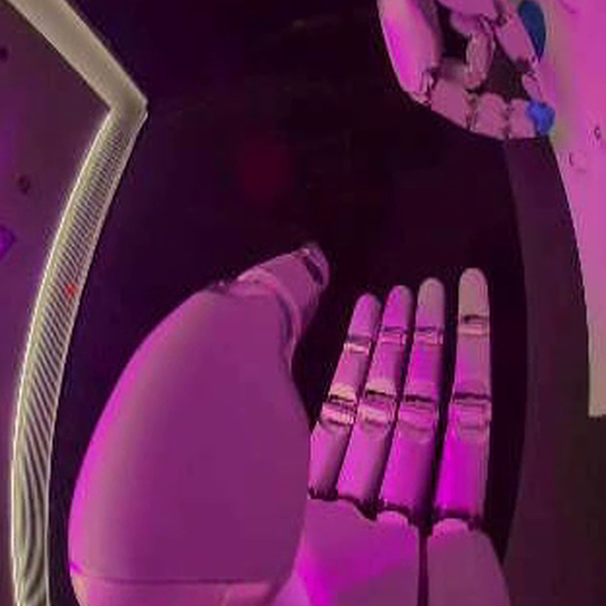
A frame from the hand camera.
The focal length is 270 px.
If you measured straight from the point at (206, 197) to the point at (117, 84) with a ruler, what would you get?

I get 113.8 cm.

If you measured straight from the point at (68, 195) to the point at (107, 96) with a ruler, what would you get?

I get 55.4 cm.

If you measured straight from the point at (76, 208) to the point at (84, 234) with a ruler, what would you get?

I get 12.1 cm.

Is the camera closer to the point at (107, 96) than to the point at (206, 197)?

No

From the camera, how far is the point at (117, 84)?

About 118.1 cm from the camera.

What's the distance from my viewpoint to the point at (84, 234)?

Estimated at 108.8 cm.

